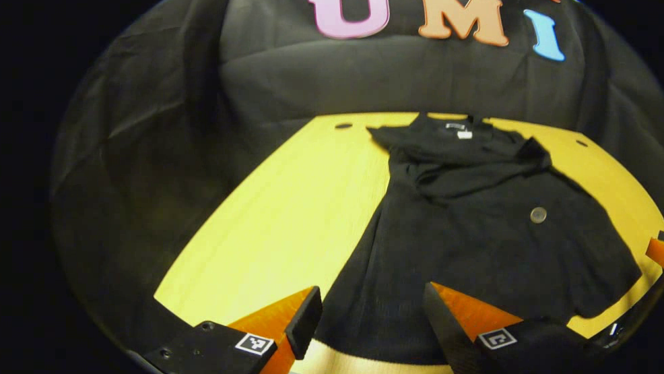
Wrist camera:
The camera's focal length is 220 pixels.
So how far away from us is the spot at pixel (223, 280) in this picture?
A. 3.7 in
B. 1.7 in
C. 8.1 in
C
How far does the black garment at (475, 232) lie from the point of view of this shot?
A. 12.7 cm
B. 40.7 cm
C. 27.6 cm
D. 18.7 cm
D
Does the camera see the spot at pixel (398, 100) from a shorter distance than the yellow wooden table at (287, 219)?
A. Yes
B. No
B
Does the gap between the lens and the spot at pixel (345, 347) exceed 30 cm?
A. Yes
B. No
B
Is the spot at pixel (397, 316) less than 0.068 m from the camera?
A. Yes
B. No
B
